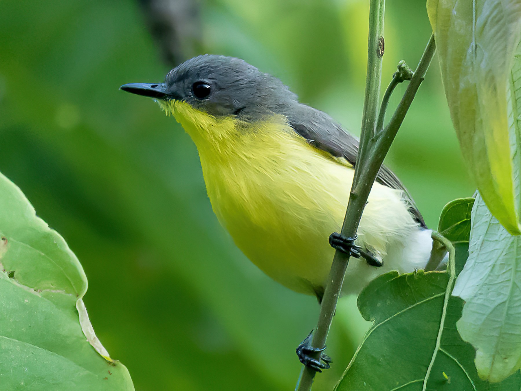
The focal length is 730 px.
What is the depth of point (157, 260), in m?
0.145
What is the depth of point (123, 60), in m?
0.149
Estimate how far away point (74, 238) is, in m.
0.141
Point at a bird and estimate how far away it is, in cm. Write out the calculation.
Location: (286, 179)
Edges: (172, 69), (411, 270)
Span in the image = √((411 − 172)² + (270 − 69)²) = 312 px
Real span ≈ 4.9 cm
Depth = focal length × real span ÷ span in the image = 730 × 4.9 ÷ 312 = 11.5 cm
